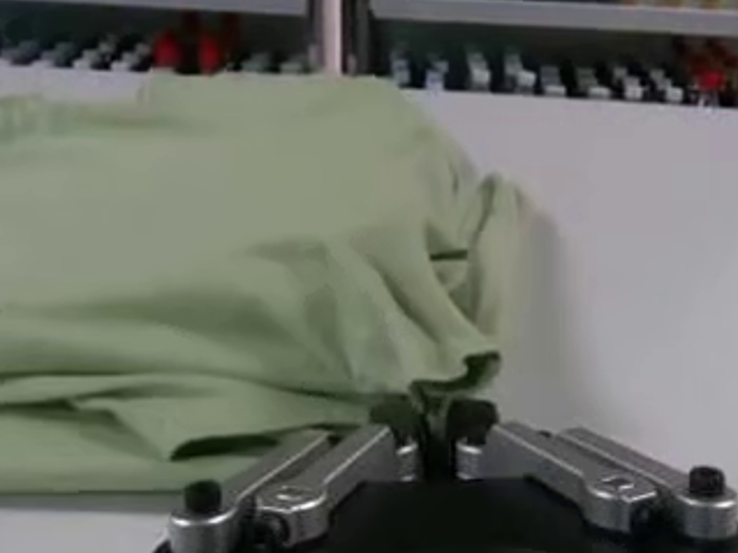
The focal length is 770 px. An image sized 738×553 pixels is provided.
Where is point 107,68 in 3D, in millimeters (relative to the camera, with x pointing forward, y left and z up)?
(1446, 463, 373)

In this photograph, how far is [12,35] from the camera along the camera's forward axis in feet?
5.15

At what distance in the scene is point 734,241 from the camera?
1.181ft

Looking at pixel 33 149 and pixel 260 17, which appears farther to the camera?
pixel 260 17

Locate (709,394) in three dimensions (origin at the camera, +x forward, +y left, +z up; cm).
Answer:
(25.7, -12.0, -4.1)

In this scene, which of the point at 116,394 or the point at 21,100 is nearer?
the point at 116,394

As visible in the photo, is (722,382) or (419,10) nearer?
(722,382)

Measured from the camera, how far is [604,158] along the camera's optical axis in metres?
0.46

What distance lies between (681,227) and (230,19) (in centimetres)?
132.0

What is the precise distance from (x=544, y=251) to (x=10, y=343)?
0.22 meters

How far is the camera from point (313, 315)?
25.5 centimetres

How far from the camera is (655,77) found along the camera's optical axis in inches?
55.72

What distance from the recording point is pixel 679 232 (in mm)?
367

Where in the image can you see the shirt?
(105, 255)

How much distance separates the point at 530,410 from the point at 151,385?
0.13 meters

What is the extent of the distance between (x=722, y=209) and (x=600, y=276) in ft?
0.37

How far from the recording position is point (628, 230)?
369mm

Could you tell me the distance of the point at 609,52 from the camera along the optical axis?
1.54 meters
